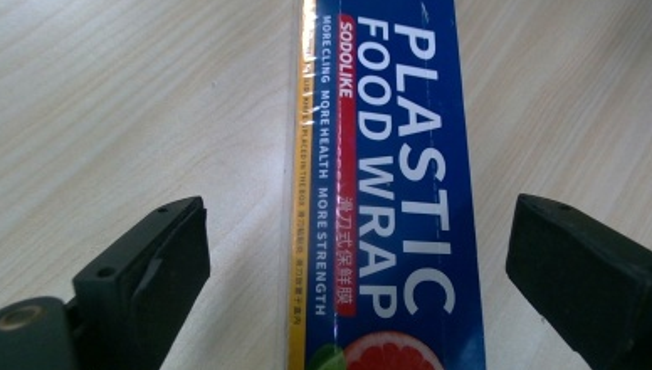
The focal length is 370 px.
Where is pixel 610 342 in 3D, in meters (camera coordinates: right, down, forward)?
(0.051, 0.028, 0.065)

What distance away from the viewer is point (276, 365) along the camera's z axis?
0.131 meters

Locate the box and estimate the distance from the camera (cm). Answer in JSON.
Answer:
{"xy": [387, 197], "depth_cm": 9.4}

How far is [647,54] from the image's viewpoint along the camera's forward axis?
0.192 metres

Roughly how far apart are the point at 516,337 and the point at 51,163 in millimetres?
195

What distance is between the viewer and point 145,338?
65mm

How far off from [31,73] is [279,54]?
0.101 meters

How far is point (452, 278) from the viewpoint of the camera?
0.303 ft

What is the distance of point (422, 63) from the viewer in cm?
10.9

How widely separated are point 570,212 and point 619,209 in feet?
0.380

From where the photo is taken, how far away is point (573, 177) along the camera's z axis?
16.7 cm

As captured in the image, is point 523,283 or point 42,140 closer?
point 523,283

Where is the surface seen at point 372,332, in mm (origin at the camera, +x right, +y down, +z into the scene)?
(11, 34, 84)

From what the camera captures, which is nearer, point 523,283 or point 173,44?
point 523,283

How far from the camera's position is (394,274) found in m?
0.089

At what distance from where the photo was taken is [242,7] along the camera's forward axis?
0.547 feet

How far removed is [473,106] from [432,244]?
0.100 m

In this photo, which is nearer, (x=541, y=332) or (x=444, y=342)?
(x=444, y=342)
